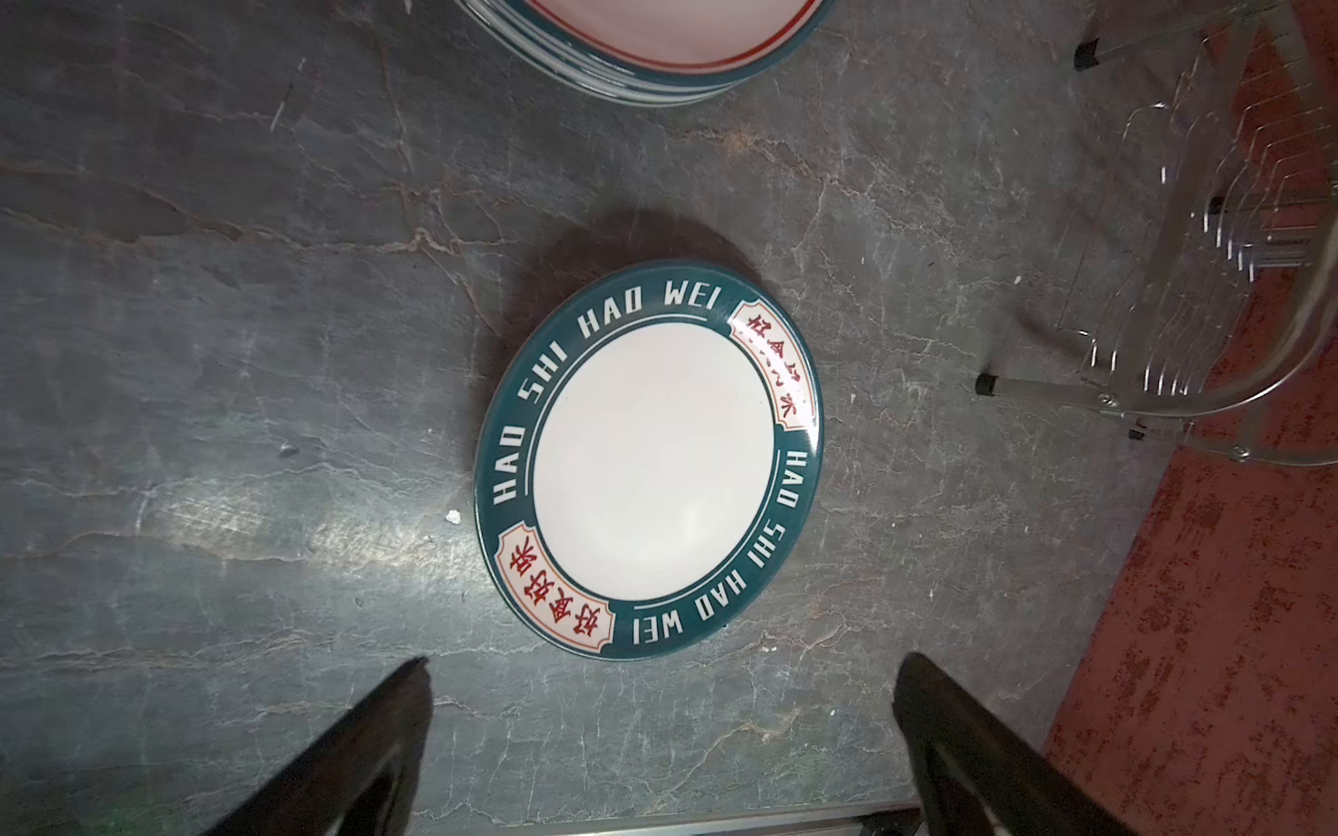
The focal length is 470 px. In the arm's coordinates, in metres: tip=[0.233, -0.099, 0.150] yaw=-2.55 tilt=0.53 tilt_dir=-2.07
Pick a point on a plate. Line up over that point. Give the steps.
Plate: at (648, 465)
Going straight down, the gripper lands at: (531, 479)
Error right in the image ≈ 0.060 m
Error up in the image ≈ -0.008 m (measured parallel to the ground, though from here the point appears above the landing spot)
Image right, in the arm's axes = (cos(yaw), sin(yaw)) = (cos(-2.55), sin(-2.55)) = (-0.830, -0.558)
Image up, in the arm's axes = (-sin(yaw), cos(yaw)) = (0.558, -0.830)
Move = error right * image right + error up * image up = 0.060 * (-0.830, -0.558) + (-0.008) * (0.558, -0.830) = (-0.054, -0.027) m
New position = tip + move = (0.233, -0.099) + (-0.054, -0.027) = (0.179, -0.126) m
Distance to move = sqrt((-0.054)^2 + (-0.027)^2) = 0.060 m
Already lined up (within 0.02 m)? 0.060 >= 0.02, so no
